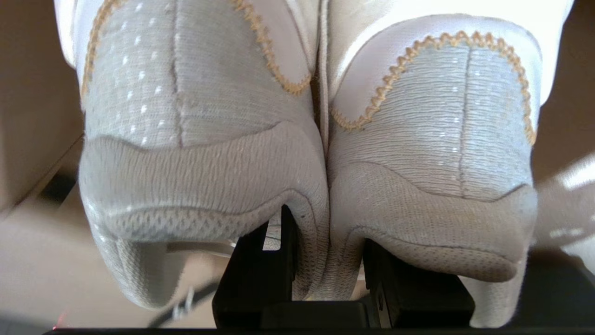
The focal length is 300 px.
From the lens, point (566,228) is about 0.414 metres away.
